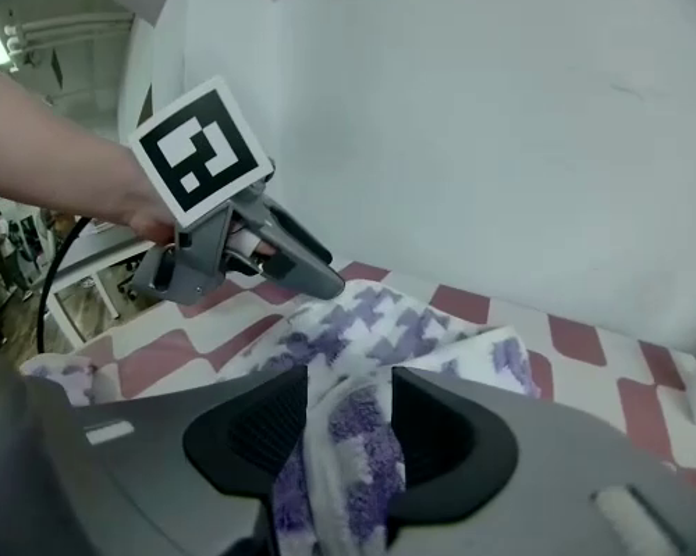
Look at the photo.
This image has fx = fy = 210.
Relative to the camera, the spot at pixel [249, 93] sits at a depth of 297 mm.
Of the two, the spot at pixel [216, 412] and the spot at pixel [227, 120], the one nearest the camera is the spot at pixel [216, 412].
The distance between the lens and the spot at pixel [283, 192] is 435 mm.
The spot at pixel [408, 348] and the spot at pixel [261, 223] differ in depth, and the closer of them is the spot at pixel [261, 223].
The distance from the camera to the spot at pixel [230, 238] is 137 mm.
